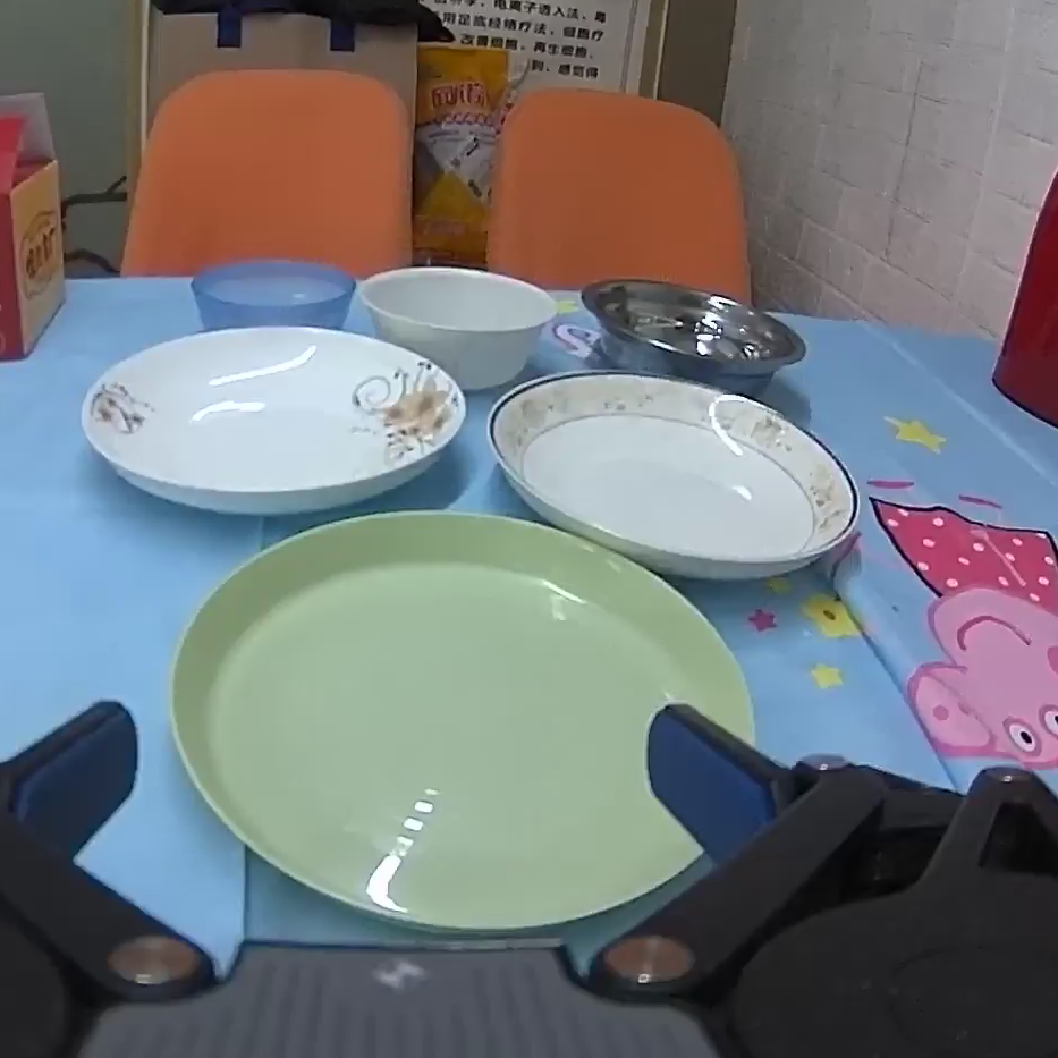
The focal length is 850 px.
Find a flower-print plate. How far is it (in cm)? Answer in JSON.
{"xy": [267, 424], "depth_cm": 43.1}
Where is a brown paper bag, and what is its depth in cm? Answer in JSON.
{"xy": [278, 39], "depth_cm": 115.6}
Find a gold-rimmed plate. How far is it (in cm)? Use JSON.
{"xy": [675, 470], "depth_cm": 41.3}
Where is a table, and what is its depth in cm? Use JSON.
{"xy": [17, 572], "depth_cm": 31.0}
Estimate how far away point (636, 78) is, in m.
1.389
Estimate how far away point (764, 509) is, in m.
0.384
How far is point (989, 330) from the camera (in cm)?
75.3
